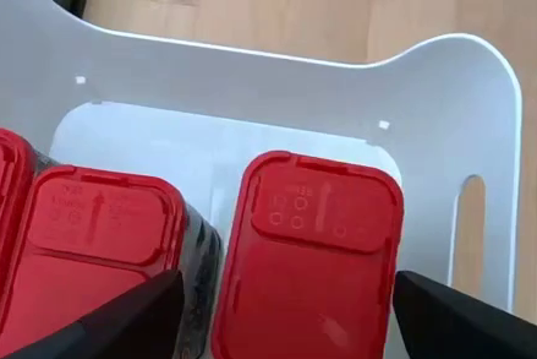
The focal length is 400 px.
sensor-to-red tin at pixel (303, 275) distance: 11 cm
